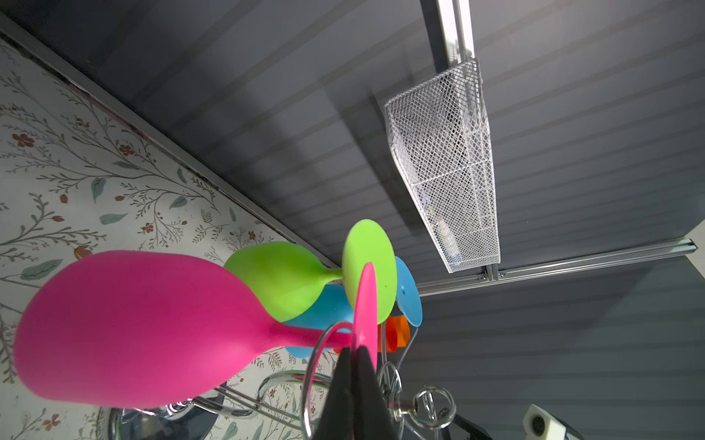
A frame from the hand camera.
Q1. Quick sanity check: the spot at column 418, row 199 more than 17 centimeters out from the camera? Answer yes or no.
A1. Yes.

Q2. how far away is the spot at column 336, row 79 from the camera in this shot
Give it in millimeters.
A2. Somewhere near 358 millimeters.

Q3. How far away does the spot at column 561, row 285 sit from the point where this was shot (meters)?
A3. 0.782 meters.

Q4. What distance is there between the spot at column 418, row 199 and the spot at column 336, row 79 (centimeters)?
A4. Just about 20.1 centimeters.

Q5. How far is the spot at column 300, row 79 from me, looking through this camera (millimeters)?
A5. Roughly 357 millimeters.

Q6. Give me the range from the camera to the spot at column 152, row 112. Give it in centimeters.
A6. It's about 40.2 centimeters away.

